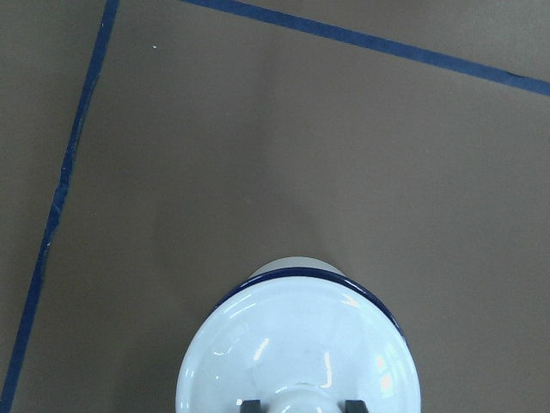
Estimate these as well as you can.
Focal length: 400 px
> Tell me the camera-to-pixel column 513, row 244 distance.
about 11.3 in
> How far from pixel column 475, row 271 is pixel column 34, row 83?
about 14.0 in
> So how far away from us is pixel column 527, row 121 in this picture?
about 11.2 in
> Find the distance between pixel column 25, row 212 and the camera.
about 11.8 in
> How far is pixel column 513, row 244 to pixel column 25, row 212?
about 14.2 in
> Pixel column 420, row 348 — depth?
about 11.4 in
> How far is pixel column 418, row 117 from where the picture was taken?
about 11.4 in
